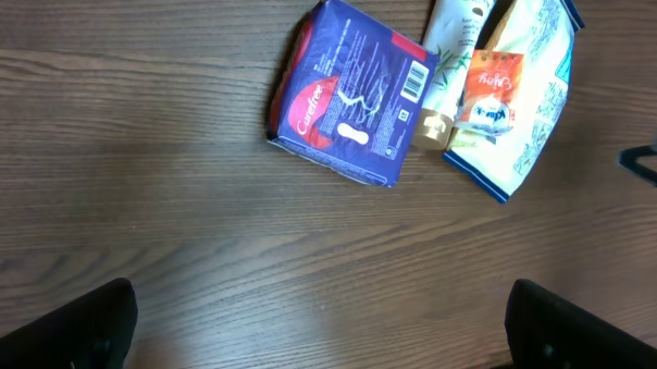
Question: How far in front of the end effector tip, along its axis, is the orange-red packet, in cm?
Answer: 24.1 cm forward.

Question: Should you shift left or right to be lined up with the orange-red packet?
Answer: From what I can see, right.

